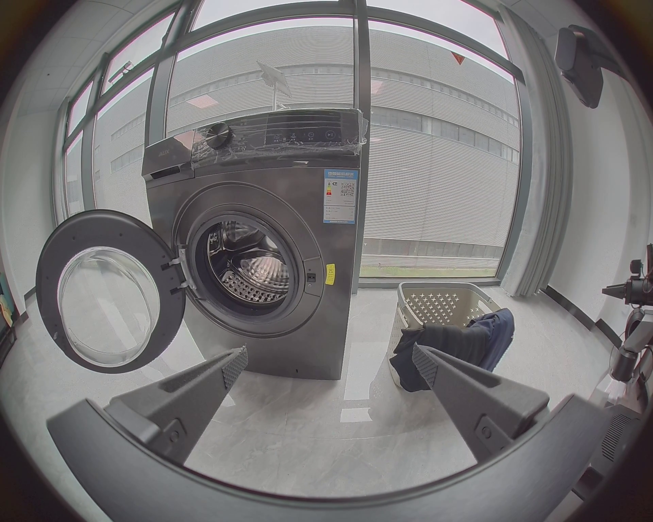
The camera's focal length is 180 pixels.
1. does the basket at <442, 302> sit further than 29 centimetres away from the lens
Yes
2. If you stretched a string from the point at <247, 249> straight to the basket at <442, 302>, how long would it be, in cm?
87.3
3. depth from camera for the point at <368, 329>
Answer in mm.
884
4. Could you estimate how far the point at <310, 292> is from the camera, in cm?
44.2
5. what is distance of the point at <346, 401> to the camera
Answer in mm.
530
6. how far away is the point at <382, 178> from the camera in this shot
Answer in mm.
1032
